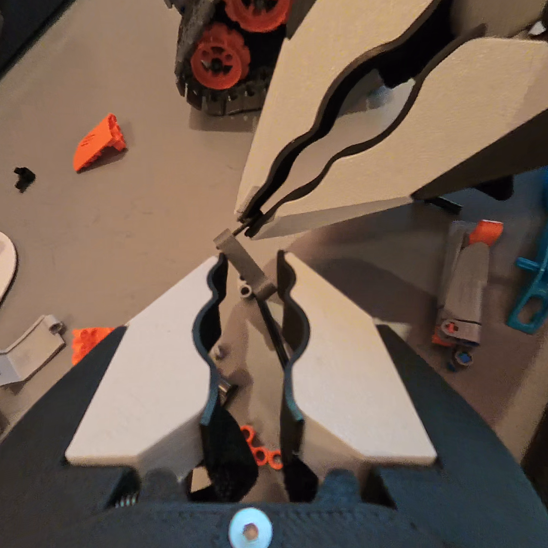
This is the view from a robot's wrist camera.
I want to know how far the orange wedge @ (100, 143) is from the camera. Answer in a sentence. Seen from the camera, the orange wedge @ (100, 143) lies at a depth of 222 mm.
I want to know how far the grey motor @ (466, 281) is from the camera. Answer in a sentence. Seen from the camera, the grey motor @ (466, 281) lies at a depth of 155 mm.
I want to know how far the black axle @ (272, 326) is from the camera. Answer in a sentence. Seen from the camera, the black axle @ (272, 326) lies at a depth of 175 mm.
I want to know how far the grey beam @ (242, 266) is from the camera. Answer in a sentence. Seen from the camera, the grey beam @ (242, 266) lies at a depth of 137 mm.
I want to know how far the point at (270, 336) is from the camera. Answer in a sentence. Seen from the camera, the point at (270, 336) lies at a depth of 175 mm.
